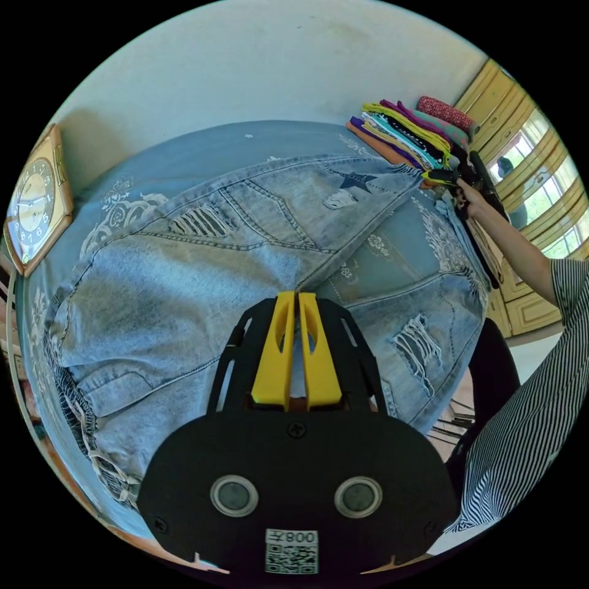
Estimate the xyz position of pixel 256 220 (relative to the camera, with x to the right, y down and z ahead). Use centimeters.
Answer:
(-6.8, -13.1, 26.3)

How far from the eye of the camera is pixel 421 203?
41.4 centimetres

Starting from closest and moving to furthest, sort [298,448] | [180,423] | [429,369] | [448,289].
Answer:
1. [298,448]
2. [180,423]
3. [429,369]
4. [448,289]

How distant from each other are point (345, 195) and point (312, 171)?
100 mm

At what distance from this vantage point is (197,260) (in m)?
0.216

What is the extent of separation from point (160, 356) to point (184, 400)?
0.203 feet

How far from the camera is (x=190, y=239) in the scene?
225mm

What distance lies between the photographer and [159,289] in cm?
19.6

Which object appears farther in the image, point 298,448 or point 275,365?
point 275,365

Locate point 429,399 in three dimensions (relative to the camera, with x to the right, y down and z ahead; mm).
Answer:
(236, 177, 222)

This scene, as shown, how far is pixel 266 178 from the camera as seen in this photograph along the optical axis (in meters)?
0.297

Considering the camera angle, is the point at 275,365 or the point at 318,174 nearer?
the point at 275,365

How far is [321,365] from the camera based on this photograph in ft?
0.242

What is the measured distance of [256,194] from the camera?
280mm

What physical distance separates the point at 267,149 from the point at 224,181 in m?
0.168

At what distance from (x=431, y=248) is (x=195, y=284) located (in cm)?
50.7

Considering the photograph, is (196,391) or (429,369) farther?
(429,369)

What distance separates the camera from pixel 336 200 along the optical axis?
0.317m

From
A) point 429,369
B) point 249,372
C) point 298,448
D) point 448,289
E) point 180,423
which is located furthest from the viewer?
point 448,289

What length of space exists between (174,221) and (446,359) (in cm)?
56.3

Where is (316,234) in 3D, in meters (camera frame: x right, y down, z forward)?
(0.033, -0.111, 0.278)

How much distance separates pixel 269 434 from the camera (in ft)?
0.149

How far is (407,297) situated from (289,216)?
0.828 feet
